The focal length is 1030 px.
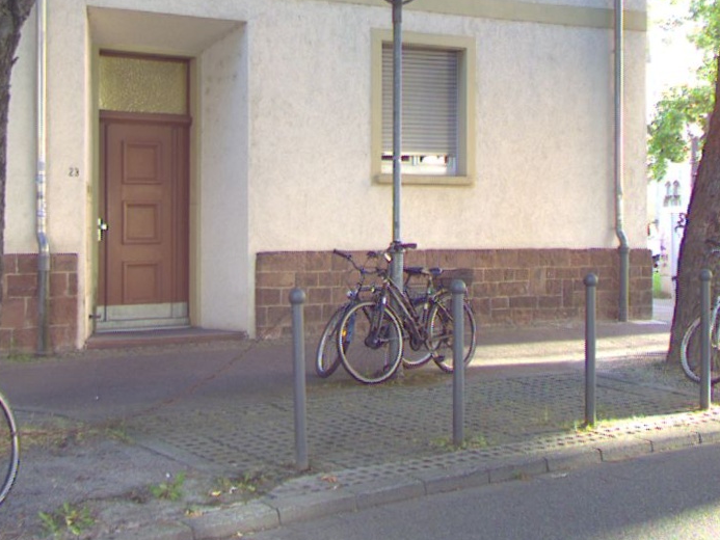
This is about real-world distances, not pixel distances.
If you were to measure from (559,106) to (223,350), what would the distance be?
5808 mm

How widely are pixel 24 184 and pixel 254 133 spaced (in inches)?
106

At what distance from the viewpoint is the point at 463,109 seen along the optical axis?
12955mm

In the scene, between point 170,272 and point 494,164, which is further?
point 494,164

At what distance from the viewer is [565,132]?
13.6m

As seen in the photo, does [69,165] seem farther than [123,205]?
No

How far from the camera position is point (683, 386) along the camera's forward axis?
9052mm

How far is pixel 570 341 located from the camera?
38.7ft

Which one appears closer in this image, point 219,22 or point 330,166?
point 219,22

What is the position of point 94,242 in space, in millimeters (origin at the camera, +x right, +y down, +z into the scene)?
(-2870, -281, 10867)

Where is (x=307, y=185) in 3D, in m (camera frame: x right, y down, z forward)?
(-0.61, -0.93, 11.78)

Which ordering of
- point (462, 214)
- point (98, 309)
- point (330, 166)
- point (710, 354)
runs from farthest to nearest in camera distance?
1. point (462, 214)
2. point (330, 166)
3. point (98, 309)
4. point (710, 354)

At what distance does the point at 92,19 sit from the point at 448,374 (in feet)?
16.6

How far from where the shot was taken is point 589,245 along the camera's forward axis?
45.3 ft

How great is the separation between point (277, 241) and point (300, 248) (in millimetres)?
291

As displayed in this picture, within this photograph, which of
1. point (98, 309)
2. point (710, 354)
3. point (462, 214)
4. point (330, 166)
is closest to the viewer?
point (710, 354)

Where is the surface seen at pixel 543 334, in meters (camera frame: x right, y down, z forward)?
(2.05, 0.70, 12.14)

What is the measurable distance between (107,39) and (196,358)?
3.57m

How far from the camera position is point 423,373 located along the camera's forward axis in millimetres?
9267

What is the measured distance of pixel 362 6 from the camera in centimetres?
1205

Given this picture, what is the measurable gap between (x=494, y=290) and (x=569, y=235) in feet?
4.53

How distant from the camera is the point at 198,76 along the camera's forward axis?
37.8 feet

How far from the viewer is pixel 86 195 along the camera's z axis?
1025 centimetres
